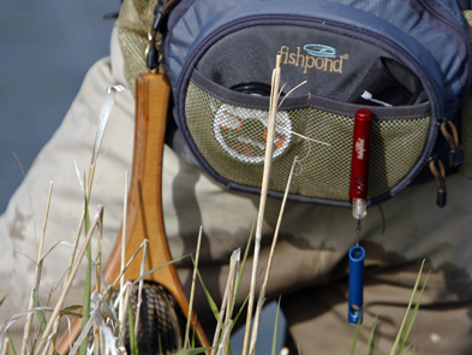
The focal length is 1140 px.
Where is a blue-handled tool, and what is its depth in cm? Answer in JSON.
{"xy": [356, 283], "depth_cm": 86.6}
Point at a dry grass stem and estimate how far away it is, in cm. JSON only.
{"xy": [262, 202], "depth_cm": 71.6}
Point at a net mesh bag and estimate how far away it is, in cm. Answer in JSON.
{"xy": [155, 325], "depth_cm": 86.1}
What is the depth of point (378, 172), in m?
0.83
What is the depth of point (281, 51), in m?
0.80
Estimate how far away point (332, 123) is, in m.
0.81
